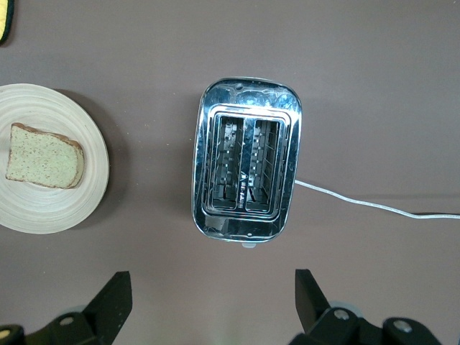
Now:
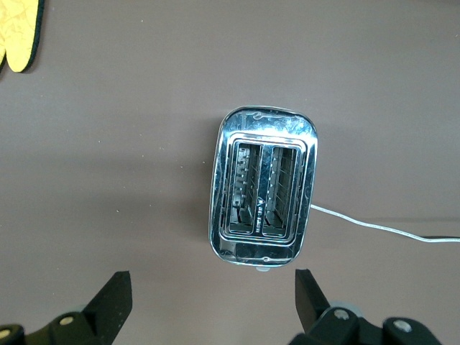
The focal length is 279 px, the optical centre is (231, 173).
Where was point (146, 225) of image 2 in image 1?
[133, 203]
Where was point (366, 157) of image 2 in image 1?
[356, 132]
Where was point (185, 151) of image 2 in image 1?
[171, 128]
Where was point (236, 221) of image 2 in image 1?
[221, 198]
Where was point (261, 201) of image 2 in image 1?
[244, 176]
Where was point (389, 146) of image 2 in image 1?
[380, 121]
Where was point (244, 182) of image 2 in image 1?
[230, 159]
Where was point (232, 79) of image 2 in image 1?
[218, 52]
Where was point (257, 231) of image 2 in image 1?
[240, 206]
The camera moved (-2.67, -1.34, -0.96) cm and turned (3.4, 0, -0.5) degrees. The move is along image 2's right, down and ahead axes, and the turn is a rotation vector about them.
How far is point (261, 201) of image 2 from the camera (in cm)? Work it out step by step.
Match in image 1: (244, 176)
Lens distortion: small
With the camera's turn undone = (244, 176) rotated by (-3.4, 0, 0.5) degrees = (244, 193)
Parallax in x = 244 - 261 = -17 px
Pixels from centre = 244 - 231 = 13 px
Depth = (focal length * move right - pixels from centre * move ahead) / parallax = (279 * (-2.67) - 13 * (-0.96)) / (-17) = (-744.93 - (-12.48)) / (-17) = -732.45 / (-17) = 43.1 cm
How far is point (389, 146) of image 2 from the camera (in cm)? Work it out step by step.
Match in image 1: (380, 121)
Lens distortion: small
With the camera's turn undone = (380, 121) rotated by (-3.4, 0, 0.5) degrees = (379, 139)
Parallax in x = 379 - 389 = -10 px
Pixels from centre = 379 - 231 = 148 px
Depth = (focal length * move right - pixels from centre * move ahead) / parallax = (279 * (-2.67) - 148 * (-0.96)) / (-10) = (-744.93 - (-142.08)) / (-10) = -602.85 / (-10) = 60.3 cm
